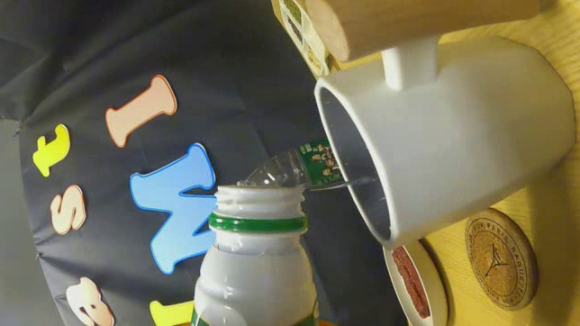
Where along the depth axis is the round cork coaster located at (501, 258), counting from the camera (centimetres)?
14.9cm
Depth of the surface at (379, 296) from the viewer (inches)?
24.7in
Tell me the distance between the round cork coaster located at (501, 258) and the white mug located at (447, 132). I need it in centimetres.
14.2cm
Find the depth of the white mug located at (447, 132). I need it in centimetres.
7.8cm
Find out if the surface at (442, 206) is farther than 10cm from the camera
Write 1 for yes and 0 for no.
0
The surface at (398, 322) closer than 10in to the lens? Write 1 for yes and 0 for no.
0
